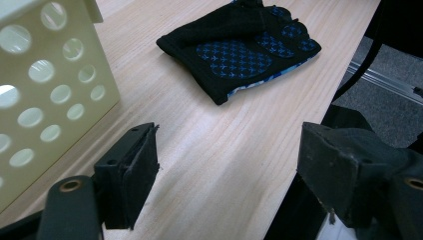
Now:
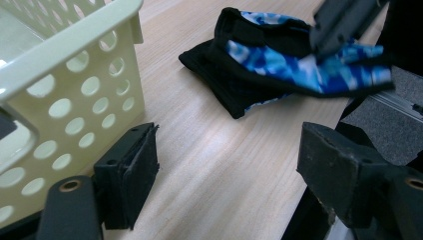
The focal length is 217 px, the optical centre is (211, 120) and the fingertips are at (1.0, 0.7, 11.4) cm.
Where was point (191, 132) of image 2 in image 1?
[170, 121]
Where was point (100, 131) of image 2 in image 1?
[66, 123]
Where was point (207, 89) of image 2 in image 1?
[187, 75]
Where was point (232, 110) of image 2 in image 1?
[215, 96]
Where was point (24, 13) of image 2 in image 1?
out of view
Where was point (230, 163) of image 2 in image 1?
[213, 152]
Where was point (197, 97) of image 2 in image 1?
[177, 84]
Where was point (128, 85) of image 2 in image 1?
[93, 71]
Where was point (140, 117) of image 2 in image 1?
[115, 108]
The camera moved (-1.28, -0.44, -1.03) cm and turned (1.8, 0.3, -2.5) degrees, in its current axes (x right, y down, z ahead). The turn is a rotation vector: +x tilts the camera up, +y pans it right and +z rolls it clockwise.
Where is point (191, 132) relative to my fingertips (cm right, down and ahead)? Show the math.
Same point in image 1: (170, 121)
Lens distortion: small
Without the rotation = (170, 121) rotated by (-1.8, -0.3, 2.5) degrees = (169, 126)
Shift in x = 169 − 191 = -22 px
Pixels from centre = 169 − 211 = -42 px
Depth = (focal length × move right − pixels from centre × move ahead) / shift = (217 × (-1.28) − (-42) × (-1.03)) / (-22) = (-277.76 − 43.26) / (-22) = -321.02 / (-22) = 14.6 cm
Right of the camera = (x − centre x) × depth / focal length = (191 − 211) × 14.6 / 217 = -1.3 cm
Down from the camera = (y − centre y) × depth / focal length = (132 − 120) × 14.6 / 217 = 0.8 cm
From the fingertips = (right, down, depth) − fingertips = (-1.3, 0.8, 14.6) − (1.0, 0.7, 11.4) = (-2.3, 0.1, 3.2) cm
Between the fingers? no
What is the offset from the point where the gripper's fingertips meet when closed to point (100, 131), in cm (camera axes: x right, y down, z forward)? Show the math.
Same point in image 1: (66, 123)
Lens distortion: small
Without the rotation = (66, 123) rotated by (-1.8, -0.3, 2.5) degrees = (64, 123)
Shift in x = 64 − 100 = -36 px
Pixels from centre = 64 − 211 = -147 px
Depth = (focal length × move right − pixels from centre × move ahead) / shift = (217 × (-1.28) − (-147) × (-1.03)) / (-36) = (-277.76 − 151.41) / (-36) = -429.17 / (-36) = 11.9 cm
Right of the camera = (x − centre x) × depth / focal length = (100 − 211) × 11.9 / 217 = -6.1 cm
Down from the camera = (y − centre y) × depth / focal length = (131 − 120) × 11.9 / 217 = 0.6 cm
From the fingertips = (right, down, depth) − fingertips = (-6.1, 0.6, 11.9) − (1.0, 0.7, 11.4) = (-7.1, -0.1, 0.5) cm
Between the fingers? no
